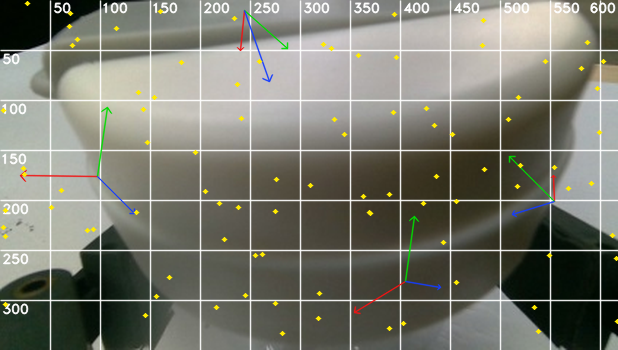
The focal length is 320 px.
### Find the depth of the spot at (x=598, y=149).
Approx. 207 mm.

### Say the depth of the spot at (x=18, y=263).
Approx. 164 mm.

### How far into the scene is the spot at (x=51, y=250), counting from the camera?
Approx. 170 mm.

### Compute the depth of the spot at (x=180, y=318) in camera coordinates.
Approx. 135 mm.

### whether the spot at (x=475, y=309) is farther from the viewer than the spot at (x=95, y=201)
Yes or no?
No.

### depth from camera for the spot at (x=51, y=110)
Approx. 309 mm.

